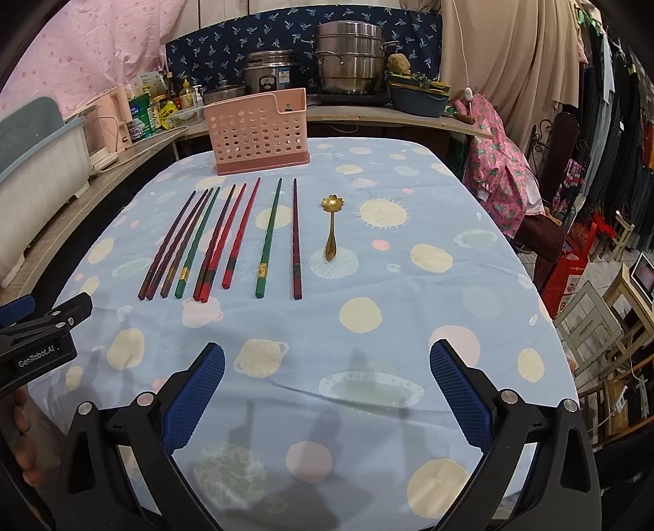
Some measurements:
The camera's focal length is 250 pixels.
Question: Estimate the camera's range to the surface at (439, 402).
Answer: Roughly 15 cm from the viewpoint.

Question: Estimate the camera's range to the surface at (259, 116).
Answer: Roughly 37 cm from the viewpoint.

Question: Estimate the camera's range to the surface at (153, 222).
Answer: Roughly 34 cm from the viewpoint.

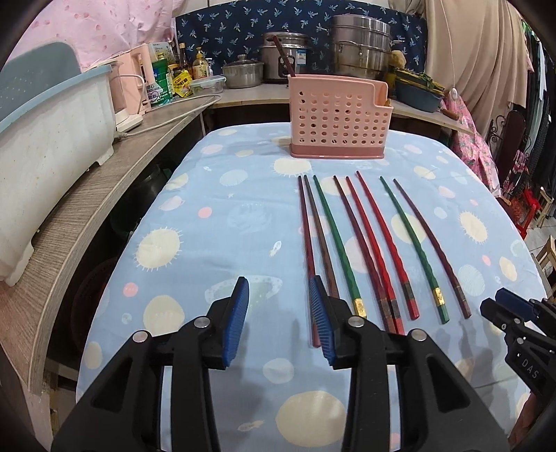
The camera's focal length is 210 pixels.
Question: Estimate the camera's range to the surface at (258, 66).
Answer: Roughly 73 cm from the viewpoint.

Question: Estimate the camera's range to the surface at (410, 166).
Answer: Roughly 35 cm from the viewpoint.

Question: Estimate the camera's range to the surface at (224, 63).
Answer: Roughly 96 cm from the viewpoint.

